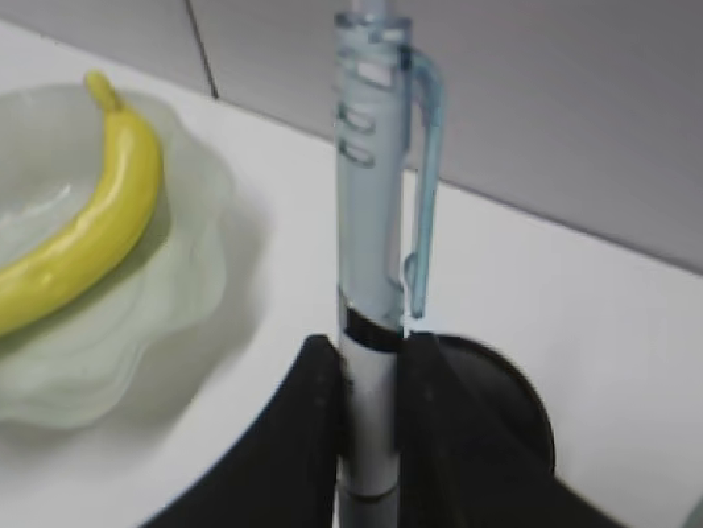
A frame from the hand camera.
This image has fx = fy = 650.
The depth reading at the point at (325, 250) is 38.5cm.
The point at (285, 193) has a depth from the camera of 41.0cm.
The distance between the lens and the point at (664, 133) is 30.8cm.
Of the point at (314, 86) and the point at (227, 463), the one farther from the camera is the point at (314, 86).
